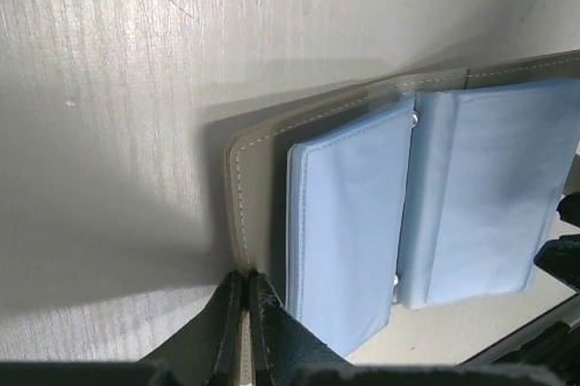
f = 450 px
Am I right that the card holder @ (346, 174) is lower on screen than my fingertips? No
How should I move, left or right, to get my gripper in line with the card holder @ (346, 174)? Right
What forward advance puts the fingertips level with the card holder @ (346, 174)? Around 2.3 centimetres
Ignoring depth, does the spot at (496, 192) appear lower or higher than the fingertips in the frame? Higher
